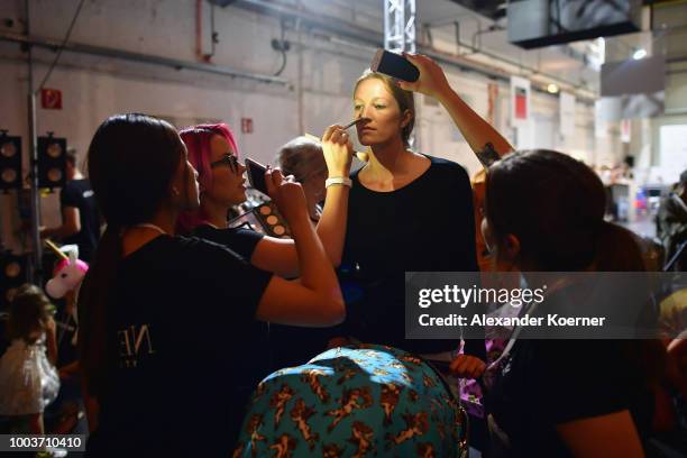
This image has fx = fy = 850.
distance camera to the smartphone at [394, 66]:
217 cm
the smartphone at [394, 66] / the black t-shirt at [404, 248] distance:
47 cm
